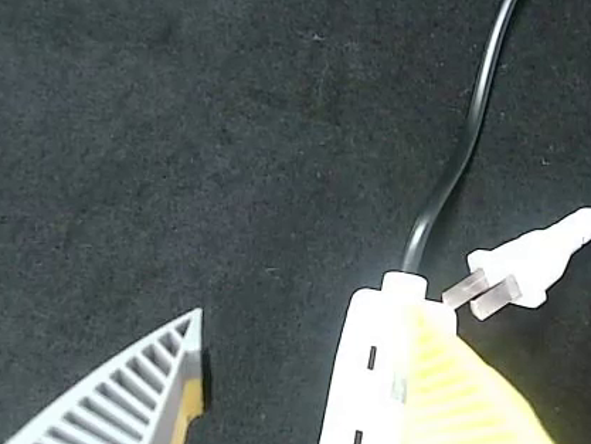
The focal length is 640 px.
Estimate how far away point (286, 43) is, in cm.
21.7
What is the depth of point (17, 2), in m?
0.226
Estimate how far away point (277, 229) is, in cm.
19.5
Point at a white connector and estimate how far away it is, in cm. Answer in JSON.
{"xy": [516, 273], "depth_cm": 17.1}
